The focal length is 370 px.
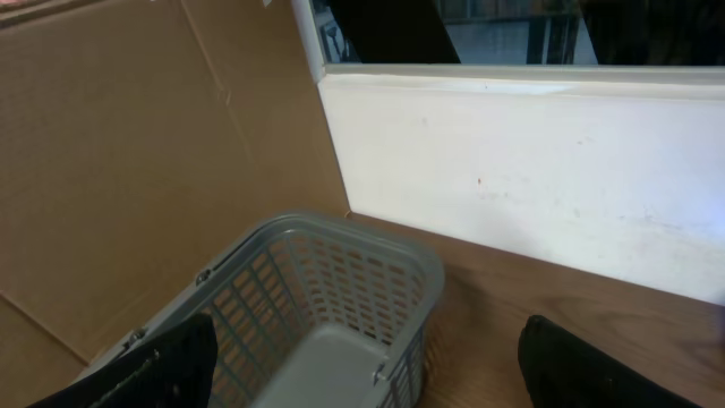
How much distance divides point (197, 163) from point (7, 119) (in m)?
0.230

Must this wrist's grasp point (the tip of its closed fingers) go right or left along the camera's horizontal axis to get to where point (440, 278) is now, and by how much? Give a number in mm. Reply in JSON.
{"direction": "right", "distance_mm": 85}

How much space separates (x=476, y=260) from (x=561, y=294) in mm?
172

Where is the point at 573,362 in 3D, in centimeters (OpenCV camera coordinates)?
(4.0, 3.1, 7.1)

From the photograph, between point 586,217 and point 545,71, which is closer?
point 545,71

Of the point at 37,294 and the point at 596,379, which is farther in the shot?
the point at 37,294

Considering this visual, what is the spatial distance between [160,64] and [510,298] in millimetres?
702

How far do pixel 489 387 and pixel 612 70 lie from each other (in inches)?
20.19

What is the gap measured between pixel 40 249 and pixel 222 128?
297 mm

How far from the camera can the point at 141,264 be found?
1.785 feet

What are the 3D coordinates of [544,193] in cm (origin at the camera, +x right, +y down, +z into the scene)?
(32.4, -2.0, 66.3)

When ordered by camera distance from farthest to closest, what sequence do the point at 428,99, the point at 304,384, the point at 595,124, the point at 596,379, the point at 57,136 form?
the point at 428,99 > the point at 304,384 > the point at 595,124 > the point at 57,136 > the point at 596,379

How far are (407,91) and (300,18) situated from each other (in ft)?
0.838

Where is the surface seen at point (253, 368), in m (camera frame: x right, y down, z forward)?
(-0.179, 0.262, 0.583)

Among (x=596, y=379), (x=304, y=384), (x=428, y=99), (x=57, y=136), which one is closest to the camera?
(x=596, y=379)

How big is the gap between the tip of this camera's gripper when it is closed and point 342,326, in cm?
60.5

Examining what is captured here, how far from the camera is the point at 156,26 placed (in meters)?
0.499

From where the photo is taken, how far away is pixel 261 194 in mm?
718

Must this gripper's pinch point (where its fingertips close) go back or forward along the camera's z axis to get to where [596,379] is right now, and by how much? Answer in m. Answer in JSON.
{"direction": "back", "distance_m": 0.031}

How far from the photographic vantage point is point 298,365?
63.7cm

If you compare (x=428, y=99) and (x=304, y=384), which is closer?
(x=304, y=384)

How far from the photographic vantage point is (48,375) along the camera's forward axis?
473mm

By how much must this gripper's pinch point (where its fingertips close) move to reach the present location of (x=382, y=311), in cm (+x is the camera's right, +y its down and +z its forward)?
(2.7, 13.2, 47.9)

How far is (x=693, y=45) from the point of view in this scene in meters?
0.483

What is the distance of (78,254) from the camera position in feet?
1.554

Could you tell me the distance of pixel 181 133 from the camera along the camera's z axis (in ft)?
1.833

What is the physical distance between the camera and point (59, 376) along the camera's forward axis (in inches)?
19.07
